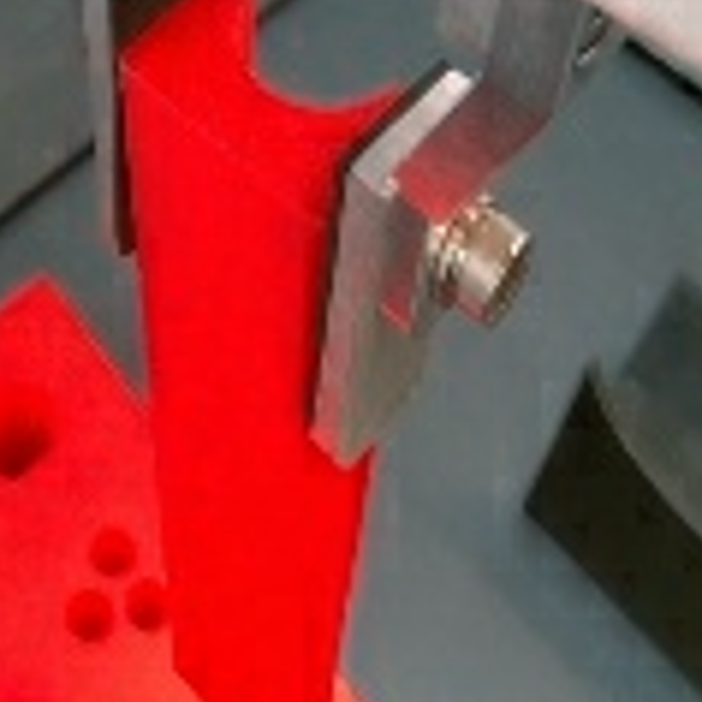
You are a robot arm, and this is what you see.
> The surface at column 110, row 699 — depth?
Maybe 29.2 cm.
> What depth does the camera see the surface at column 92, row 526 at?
Looks like 32.1 cm.
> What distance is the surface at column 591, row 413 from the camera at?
36.6 cm, roughly.
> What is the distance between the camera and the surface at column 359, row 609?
The camera is 37.6 cm from the surface at column 359, row 609.
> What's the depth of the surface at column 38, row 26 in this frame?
The depth is 44.5 cm.
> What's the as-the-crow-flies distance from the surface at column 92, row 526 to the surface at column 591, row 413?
~18.7 cm
